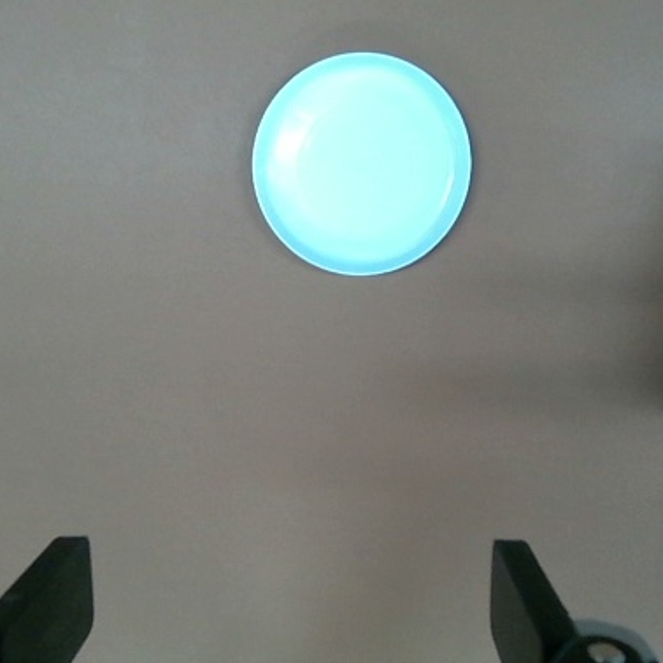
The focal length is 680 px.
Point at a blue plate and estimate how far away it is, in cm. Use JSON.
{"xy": [360, 146], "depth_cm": 58.0}
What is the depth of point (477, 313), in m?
0.612
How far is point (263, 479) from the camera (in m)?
0.654
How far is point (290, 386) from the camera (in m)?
0.635
